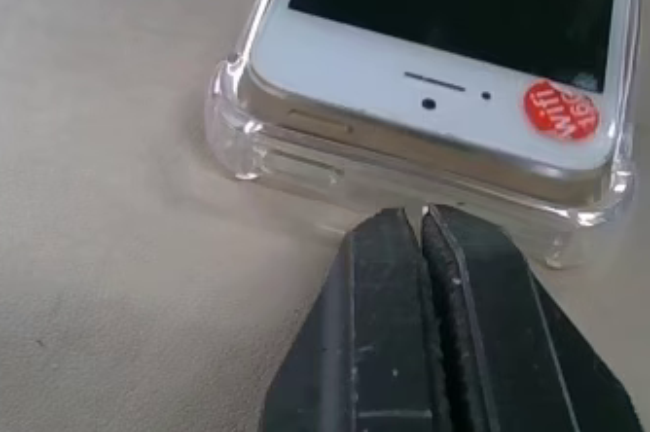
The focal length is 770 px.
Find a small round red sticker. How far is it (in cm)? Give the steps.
Position in the image: (563, 113)
Opposite edges: (523, 98), (596, 127)
Span in pixels = √((596 - 523)² + (127 - 98)²) = 79 px
Physical span ≈ 1.1 cm
Distance = focal length · physical span / span in pixels = 770 · 1.1 / 79 = 10.7 cm
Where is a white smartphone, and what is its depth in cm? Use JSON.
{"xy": [450, 0], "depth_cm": 12.2}
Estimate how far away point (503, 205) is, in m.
0.11
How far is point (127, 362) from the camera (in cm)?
9.3
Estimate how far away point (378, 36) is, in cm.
11.7
